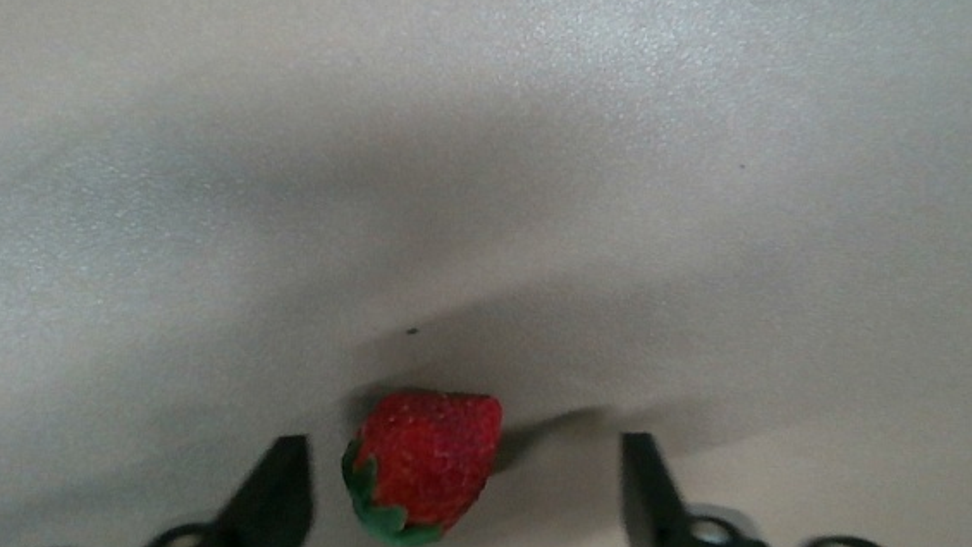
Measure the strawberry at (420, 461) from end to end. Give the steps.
Physical size ≈ 3.3 cm
Opposite edges: (415, 543), (425, 390)
Size in pixels = √((425 − 415)² + (543 − 390)²) = 153 px
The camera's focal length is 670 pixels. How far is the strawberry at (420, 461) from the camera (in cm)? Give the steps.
Distance from the camera = focal length × physical size ÷ size in pixels = 670 × 3.3 ÷ 153 = 14.5 cm
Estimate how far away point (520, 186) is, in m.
0.156
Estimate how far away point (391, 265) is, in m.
0.159
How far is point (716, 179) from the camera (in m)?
0.157
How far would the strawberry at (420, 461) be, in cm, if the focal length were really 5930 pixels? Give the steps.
Distance from the camera = focal length × physical size ÷ size in pixels = 5930 × 3.3 ÷ 153 = 127.9 cm
